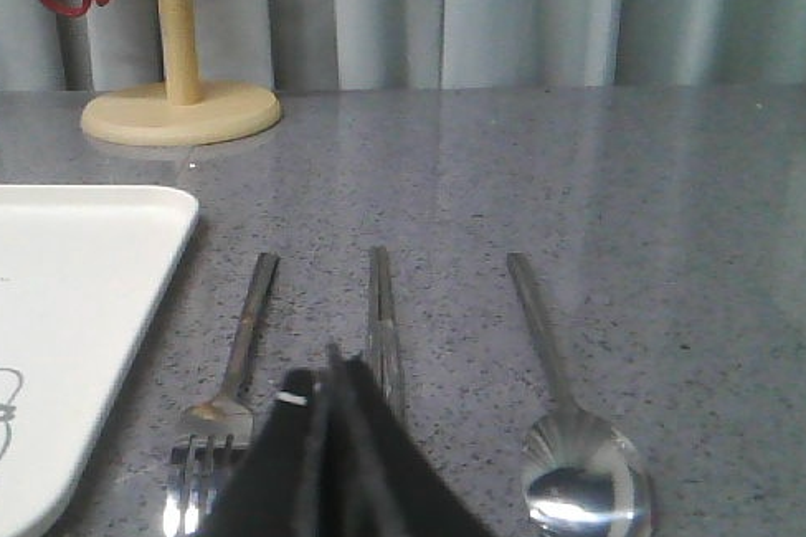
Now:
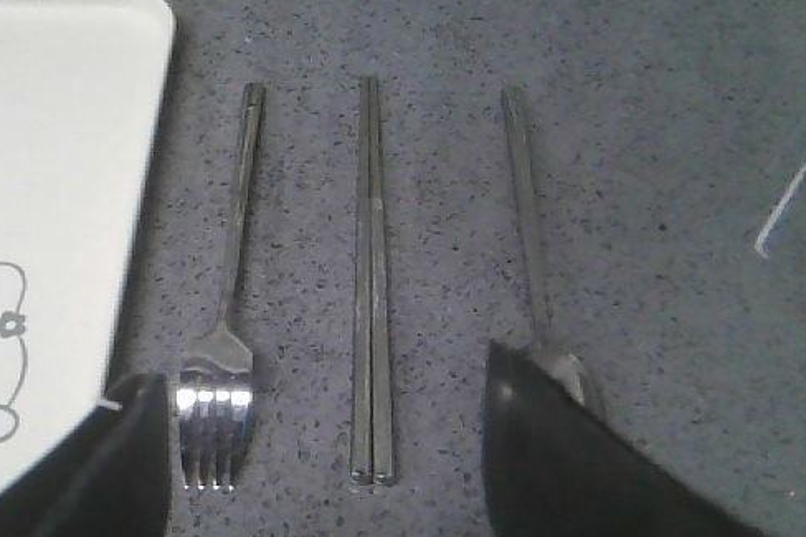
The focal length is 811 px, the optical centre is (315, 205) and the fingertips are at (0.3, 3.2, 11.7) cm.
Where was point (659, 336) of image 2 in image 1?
[699, 427]
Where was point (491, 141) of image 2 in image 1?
[499, 289]
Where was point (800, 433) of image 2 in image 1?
out of view
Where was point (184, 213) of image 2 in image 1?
[192, 337]
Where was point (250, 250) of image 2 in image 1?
[257, 361]
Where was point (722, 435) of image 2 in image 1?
[792, 507]
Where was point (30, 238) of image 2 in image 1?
[33, 352]
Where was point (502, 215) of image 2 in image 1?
[517, 338]
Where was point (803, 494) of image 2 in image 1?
out of view
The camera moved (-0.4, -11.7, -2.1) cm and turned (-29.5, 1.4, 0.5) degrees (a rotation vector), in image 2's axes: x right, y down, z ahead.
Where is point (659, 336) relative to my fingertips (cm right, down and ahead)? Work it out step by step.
In image 1: (699, 427)
Lens distortion: small
With the camera's turn undone = (699, 427) rotated by (29.5, -1.4, -0.5) degrees = (673, -3)
Disparity in y = -3 − 336 = -339 px
Pixels from centre = -3 − 205 = -208 px
Depth = (focal length × move down − pixels from centre × move ahead) ÷ disparity = (811 × (-11.7) − (-208) × (-2.1)) ÷ (-339) = (-9488.7 − 436.8) ÷ (-339) = -9925.5 ÷ (-339) = 29.3 cm
Right of the camera = (x − centre x) × depth ÷ focal length = (659 − 315) × 29.3 ÷ 811 = 12.4 cm
Down from the camera = (y − centre y) × depth ÷ focal length = (336 − 205) × 29.3 ÷ 811 = 4.7 cm
From the fingertips = (right, down, depth) − fingertips = (12.4, 4.7, 29.3) − (0.3, 3.2, 11.7) = (12.1, 1.5, 17.6) cm
If I closed now, would that point be between the fingertips? no
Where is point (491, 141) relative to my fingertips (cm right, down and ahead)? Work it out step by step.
In image 1: (499, 289)
Lens distortion: small
With the camera's turn undone = (499, 289) rotated by (29.5, -1.4, -0.5) degrees = (491, -150)
Disparity in y = -150 − 141 = -291 px
Pixels from centre = -150 − 205 = -355 px
Depth = (focal length × move down − pixels from centre × move ahead) ÷ disparity = (811 × (-11.7) − (-355) × (-2.1)) ÷ (-291) = (-9488.7 − 745.5) ÷ (-291) = -10234.2 ÷ (-291) = 35.2 cm
Right of the camera = (x − centre x) × depth ÷ focal length = (491 − 315) × 35.2 ÷ 811 = 7.6 cm
Down from the camera = (y − centre y) × depth ÷ focal length = (141 − 205) × 35.2 ÷ 811 = -2.8 cm
From the fingertips = (right, down, depth) − fingertips = (7.6, -2.8, 35.2) − (0.3, 3.2, 11.7) = (7.3, -6.0, 23.5) cm
If I closed now, would that point be between the fingertips? no
